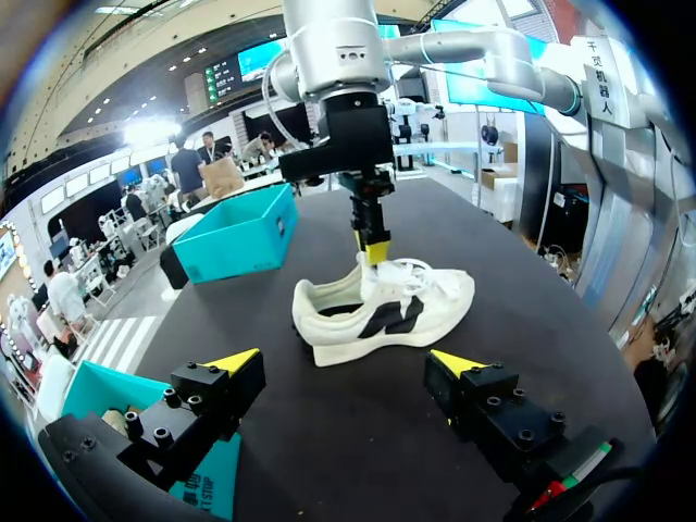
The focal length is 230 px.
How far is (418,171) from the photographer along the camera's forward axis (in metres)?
3.045

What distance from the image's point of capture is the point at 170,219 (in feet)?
14.211

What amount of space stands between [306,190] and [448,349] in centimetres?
255.1

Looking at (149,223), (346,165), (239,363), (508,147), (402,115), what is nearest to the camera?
(239,363)

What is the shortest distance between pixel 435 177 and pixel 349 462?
440.0 cm

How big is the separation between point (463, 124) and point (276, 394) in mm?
4771

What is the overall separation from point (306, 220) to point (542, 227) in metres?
1.915

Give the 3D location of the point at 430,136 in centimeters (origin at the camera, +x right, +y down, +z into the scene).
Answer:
(204.8, -316.2, 468.7)

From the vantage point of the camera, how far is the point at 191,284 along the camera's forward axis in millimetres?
581

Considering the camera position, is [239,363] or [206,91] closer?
[239,363]

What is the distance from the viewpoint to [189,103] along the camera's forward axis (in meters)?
4.331

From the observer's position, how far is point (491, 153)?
240.5 centimetres

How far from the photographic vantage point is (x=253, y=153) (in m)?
3.675

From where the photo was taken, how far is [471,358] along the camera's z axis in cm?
27.6

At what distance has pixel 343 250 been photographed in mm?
589

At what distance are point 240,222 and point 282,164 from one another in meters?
0.761

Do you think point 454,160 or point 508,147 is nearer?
point 508,147

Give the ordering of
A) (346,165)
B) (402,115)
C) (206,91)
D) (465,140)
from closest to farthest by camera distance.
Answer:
(346,165)
(402,115)
(465,140)
(206,91)

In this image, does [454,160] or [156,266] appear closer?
[156,266]

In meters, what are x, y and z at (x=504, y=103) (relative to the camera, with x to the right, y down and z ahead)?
(1.021, -1.050, 0.932)

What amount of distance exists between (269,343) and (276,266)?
242 millimetres

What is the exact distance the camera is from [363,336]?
29.9 centimetres

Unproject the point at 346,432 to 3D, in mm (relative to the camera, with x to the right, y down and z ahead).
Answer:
(1, 201, 226)
